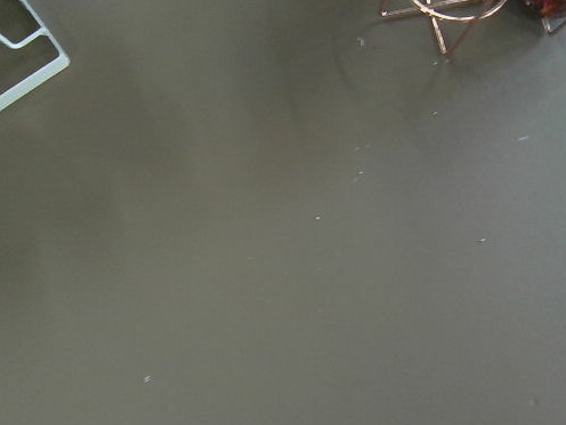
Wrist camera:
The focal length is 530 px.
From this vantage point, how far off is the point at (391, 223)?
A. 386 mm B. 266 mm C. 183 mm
A
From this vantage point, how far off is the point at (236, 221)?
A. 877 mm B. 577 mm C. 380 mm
C
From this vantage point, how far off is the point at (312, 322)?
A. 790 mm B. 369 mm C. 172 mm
B
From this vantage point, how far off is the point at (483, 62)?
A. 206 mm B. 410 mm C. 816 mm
B
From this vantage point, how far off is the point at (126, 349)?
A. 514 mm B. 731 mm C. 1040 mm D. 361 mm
D
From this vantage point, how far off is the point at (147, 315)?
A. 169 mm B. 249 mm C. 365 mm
C
